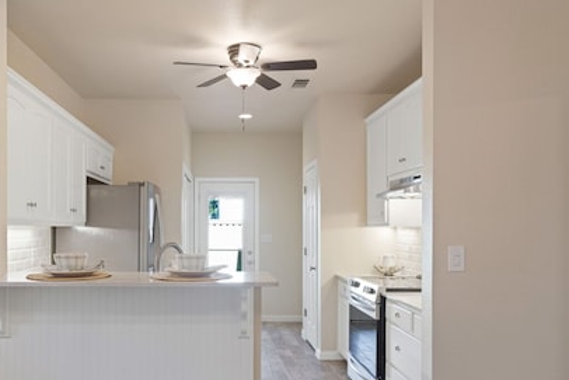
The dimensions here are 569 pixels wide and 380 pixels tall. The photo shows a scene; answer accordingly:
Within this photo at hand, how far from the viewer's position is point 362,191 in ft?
17.1

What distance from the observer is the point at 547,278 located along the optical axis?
2549 mm

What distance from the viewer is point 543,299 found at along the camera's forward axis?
254cm

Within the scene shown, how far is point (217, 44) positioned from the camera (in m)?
3.74

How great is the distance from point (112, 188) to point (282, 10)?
2.13 meters

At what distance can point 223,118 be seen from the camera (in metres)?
6.32

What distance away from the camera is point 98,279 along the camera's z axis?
2.07 metres

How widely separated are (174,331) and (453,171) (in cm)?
154

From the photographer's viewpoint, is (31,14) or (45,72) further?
(45,72)

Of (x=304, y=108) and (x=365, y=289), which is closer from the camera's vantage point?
(x=365, y=289)

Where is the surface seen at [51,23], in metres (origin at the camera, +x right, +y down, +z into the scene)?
(-1.55, -1.10, 3.25)

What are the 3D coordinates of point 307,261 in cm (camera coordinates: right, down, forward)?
(26, 86, 601)

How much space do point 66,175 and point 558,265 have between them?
3.20m

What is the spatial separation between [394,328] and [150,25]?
2692mm

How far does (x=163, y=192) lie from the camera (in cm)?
528

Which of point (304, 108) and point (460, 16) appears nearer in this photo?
point (460, 16)

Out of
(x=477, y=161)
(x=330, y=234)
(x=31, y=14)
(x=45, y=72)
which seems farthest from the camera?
(x=330, y=234)

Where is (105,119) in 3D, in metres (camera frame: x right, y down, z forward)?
(-1.93, -0.75, 5.27)

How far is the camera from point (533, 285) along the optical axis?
2.54m

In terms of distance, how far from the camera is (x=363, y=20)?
11.4ft

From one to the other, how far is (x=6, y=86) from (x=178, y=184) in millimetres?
2915

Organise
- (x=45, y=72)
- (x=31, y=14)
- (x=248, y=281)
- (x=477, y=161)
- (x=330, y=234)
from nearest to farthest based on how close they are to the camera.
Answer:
1. (x=248, y=281)
2. (x=477, y=161)
3. (x=31, y=14)
4. (x=45, y=72)
5. (x=330, y=234)

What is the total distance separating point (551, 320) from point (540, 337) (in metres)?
0.10
